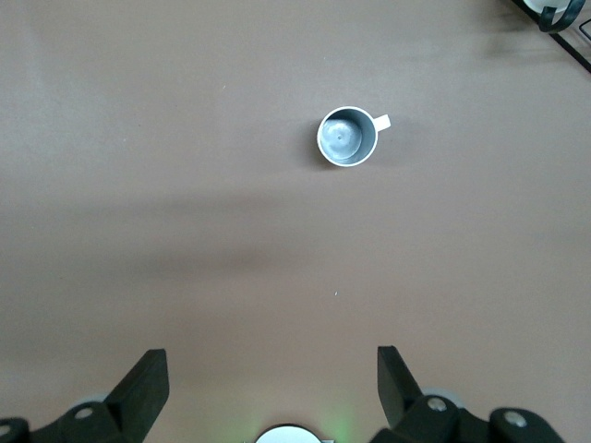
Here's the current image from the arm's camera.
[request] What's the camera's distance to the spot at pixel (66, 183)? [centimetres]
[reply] Around 59.7 centimetres
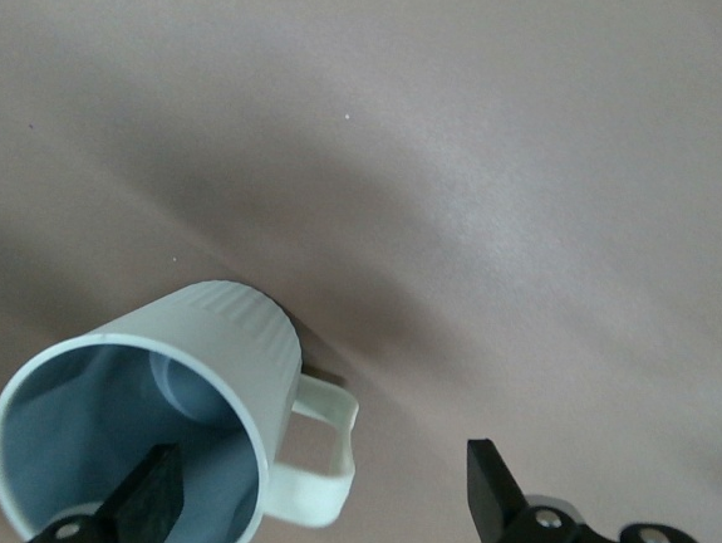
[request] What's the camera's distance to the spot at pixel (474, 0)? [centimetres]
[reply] Around 19.0 centimetres
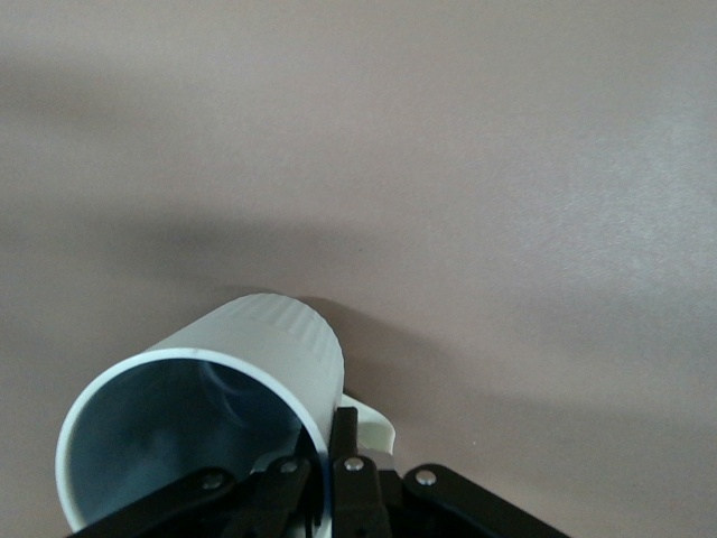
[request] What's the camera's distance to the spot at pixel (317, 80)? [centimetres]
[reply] Around 21.5 centimetres
